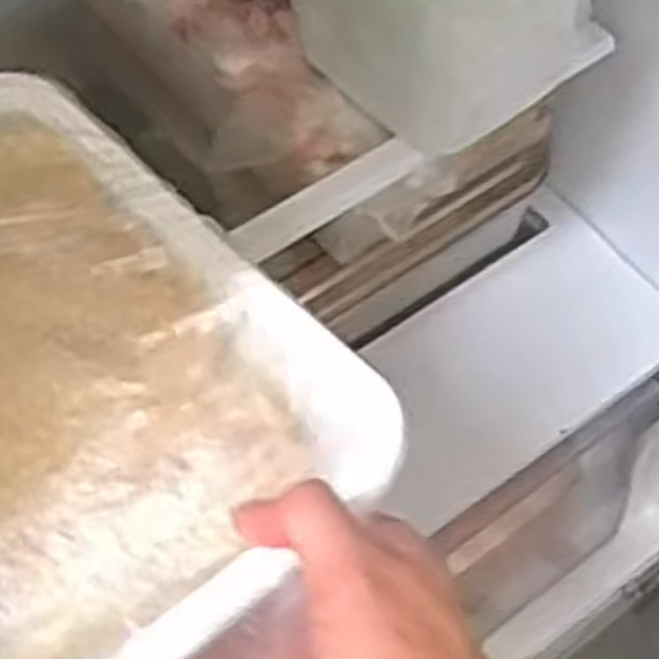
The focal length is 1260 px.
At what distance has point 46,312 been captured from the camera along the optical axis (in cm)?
47.0

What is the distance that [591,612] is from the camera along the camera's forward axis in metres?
0.851

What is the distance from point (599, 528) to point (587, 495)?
3.3 cm

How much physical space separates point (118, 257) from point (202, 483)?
9.9 centimetres

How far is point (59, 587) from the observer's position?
41.4 cm

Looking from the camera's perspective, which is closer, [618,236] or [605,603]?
[618,236]

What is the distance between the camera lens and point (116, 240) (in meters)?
0.485

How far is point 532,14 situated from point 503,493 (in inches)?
11.25

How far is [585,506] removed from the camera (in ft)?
2.685

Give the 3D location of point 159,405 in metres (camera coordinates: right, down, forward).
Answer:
(-0.061, 0.027, 0.455)

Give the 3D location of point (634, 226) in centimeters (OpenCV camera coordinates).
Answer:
(16.9, -5.7, 69.0)

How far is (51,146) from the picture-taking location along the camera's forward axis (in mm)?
504

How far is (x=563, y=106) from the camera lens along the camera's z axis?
0.682 meters

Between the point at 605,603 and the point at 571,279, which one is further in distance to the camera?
the point at 605,603

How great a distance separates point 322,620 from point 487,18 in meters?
0.260

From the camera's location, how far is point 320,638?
373mm

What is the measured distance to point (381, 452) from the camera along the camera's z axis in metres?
0.424

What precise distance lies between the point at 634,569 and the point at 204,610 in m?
0.531

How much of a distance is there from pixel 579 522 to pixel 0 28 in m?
0.480

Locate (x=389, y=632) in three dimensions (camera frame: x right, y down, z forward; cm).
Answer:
(1.8, 8.9, 36.5)
